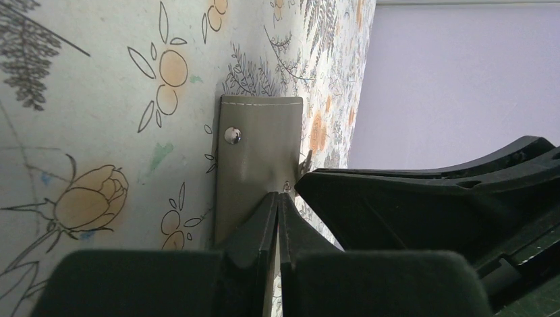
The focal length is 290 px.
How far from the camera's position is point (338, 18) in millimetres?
308

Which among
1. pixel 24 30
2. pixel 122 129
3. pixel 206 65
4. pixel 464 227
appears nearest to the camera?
pixel 24 30

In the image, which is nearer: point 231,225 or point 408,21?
point 231,225

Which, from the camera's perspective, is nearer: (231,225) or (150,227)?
(150,227)

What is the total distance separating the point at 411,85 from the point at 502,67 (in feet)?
0.612

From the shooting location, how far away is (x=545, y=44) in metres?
0.604

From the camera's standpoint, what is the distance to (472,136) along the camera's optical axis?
0.622 meters

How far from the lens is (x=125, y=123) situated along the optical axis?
0.076 meters

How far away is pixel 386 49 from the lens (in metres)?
0.712

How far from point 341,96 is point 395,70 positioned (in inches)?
14.70

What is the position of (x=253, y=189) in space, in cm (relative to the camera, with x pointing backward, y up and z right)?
(-12.6, -1.4, -1.2)

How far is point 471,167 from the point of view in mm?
147

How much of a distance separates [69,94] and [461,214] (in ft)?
0.478

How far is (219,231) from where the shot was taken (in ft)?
0.409

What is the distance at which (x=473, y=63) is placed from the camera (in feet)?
2.115

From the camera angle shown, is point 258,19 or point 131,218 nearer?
point 131,218

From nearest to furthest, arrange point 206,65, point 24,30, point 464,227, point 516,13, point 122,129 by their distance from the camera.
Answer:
1. point 24,30
2. point 122,129
3. point 206,65
4. point 464,227
5. point 516,13

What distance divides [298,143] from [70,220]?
0.404 feet

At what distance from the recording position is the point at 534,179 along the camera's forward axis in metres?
0.106

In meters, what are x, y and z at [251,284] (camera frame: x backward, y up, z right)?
(-0.047, -0.021, -0.005)

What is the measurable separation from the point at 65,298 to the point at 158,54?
70 millimetres

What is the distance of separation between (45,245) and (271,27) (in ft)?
0.440

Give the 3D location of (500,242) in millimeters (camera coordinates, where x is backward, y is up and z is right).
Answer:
(-111, -33, 86)
